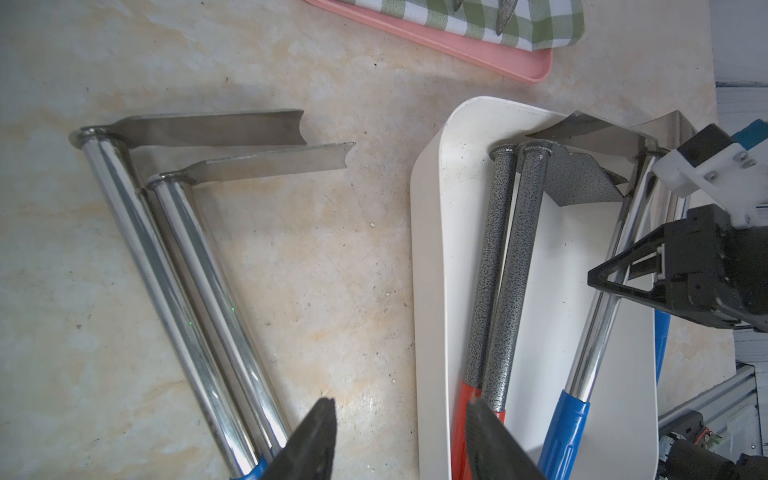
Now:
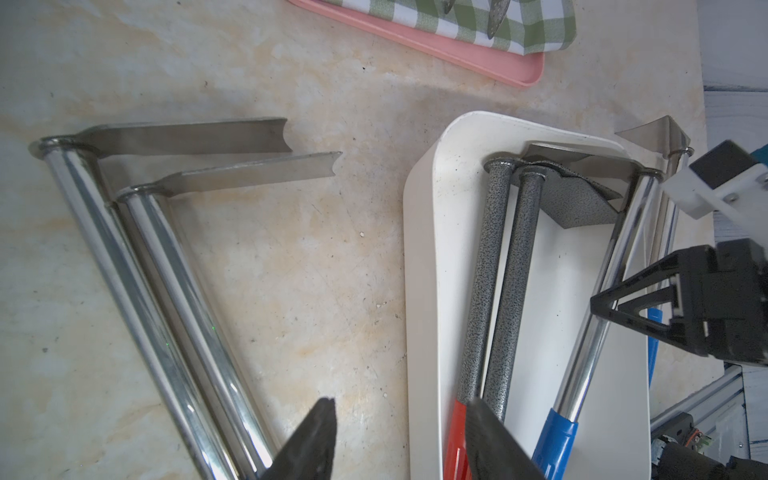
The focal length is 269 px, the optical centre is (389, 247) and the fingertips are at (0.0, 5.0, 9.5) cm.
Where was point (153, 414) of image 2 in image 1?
[175, 390]
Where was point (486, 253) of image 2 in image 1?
[492, 238]
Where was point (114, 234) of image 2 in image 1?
[143, 219]
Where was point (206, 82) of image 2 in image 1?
[227, 77]
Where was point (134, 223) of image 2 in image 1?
[161, 208]
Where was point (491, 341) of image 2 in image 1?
[494, 324]
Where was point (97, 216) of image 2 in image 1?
[127, 202]
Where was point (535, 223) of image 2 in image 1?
[539, 201]
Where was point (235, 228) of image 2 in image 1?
[252, 216]
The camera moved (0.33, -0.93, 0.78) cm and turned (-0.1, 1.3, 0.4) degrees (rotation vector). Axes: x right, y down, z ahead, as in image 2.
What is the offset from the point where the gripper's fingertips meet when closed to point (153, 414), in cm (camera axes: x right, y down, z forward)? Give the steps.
Match in image 1: (175, 390)
Lens distortion: small
With the camera's turn undone = (175, 390) rotated by (0.1, -1.3, -0.4) degrees = (166, 394)
Parallax in y = 394 − 414 = -20 px
Pixels from centre = 394 − 247 = 147 px
Depth = (focal length × move down − pixels from centre × move ahead) / parallax = (269 × (-0.93) − 147 × 0.78) / (-20) = (-250.17 − 114.66) / (-20) = -364.83 / (-20) = 18.2 cm
Right of the camera ≈ -16.1 cm
Down from the camera ≈ 10.6 cm
Offset = (right, down, depth) − fingertips = (-16.1, 10.6, 18.2) − (0.0, 5.0, 9.5) = (-16.1, 5.6, 8.7) cm
Between the fingers? no
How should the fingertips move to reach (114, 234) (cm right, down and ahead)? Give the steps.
Match in image 1: (143, 219)
Lens distortion: small
With the camera's turn undone = (143, 219) rotated by (0.1, -1.3, -0.4) degrees = (131, 220)
Parallax in x = 131 − 114 = 17 px
Pixels from centre = 131 − 389 = -258 px
Depth = (focal length × move right − pixels from centre × move ahead) / parallax = (269 × 0.33 − (-258) × 0.78) / 17 = (88.77 − (-201.24)) / 17 = 290.01 / 17 = 17.1 cm
Right of the camera = (x − centre x) × depth / focal length = (114 − 389) × 17.1 / 269 = -17.5 cm
Down from the camera = (y − centre y) × depth / focal length = (234 − 247) × 17.1 / 269 = -0.8 cm
Offset = (right, down, depth) − fingertips = (-17.5, -0.8, 17.1) − (0.0, 5.0, 9.5) = (-17.5, -5.8, 7.6) cm
Between the fingers? no
